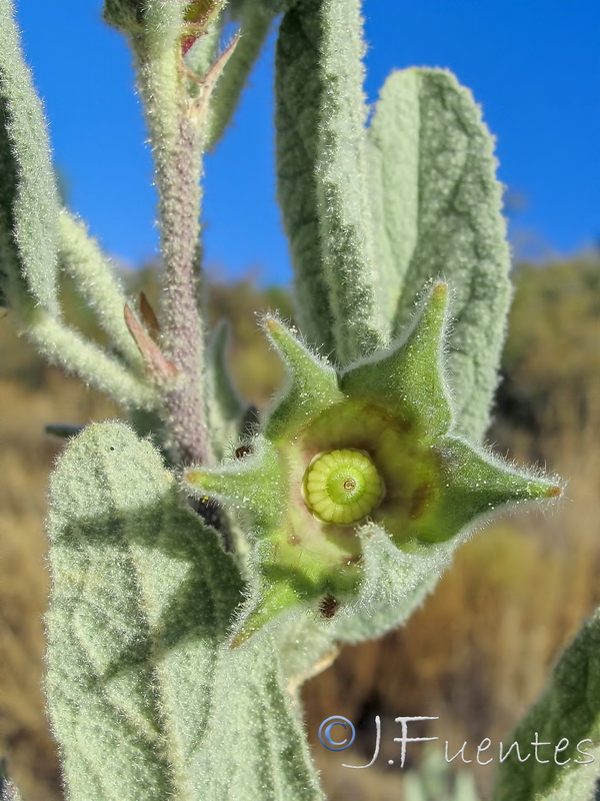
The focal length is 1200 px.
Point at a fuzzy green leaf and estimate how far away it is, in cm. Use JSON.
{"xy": [442, 222], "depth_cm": 9.8}
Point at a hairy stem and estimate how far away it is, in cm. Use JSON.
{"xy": [179, 241], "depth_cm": 8.2}
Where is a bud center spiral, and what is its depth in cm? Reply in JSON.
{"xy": [342, 486], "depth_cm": 7.7}
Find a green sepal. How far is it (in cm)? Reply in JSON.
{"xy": [472, 490], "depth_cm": 7.0}
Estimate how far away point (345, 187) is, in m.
0.077
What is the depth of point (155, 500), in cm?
7.3
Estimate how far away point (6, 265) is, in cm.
8.0
